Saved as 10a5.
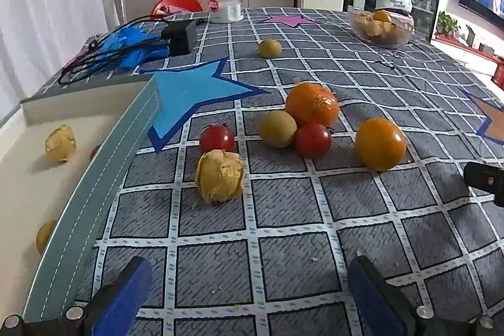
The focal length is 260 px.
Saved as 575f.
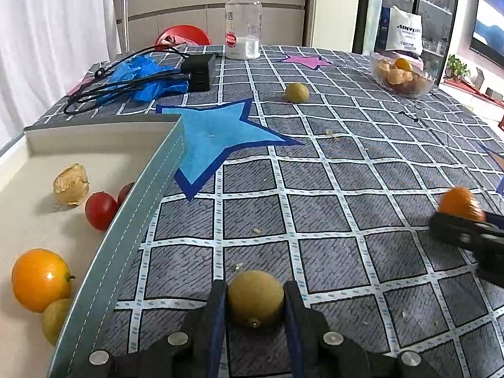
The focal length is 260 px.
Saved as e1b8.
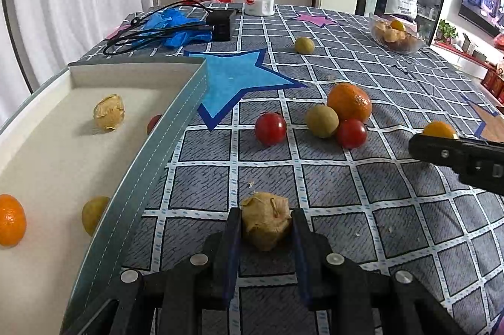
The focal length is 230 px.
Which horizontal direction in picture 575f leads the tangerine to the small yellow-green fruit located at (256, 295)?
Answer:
Right
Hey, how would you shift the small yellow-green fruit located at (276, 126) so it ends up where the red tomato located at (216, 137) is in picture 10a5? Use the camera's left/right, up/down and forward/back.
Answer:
1.5 inches left, then 0.3 inches down, then 0.2 inches back
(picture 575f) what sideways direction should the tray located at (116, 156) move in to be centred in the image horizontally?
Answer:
Right
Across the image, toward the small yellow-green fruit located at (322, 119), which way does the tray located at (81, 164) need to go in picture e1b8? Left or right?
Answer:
Right
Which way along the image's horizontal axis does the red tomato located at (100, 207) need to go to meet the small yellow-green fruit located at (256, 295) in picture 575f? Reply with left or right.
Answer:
Right
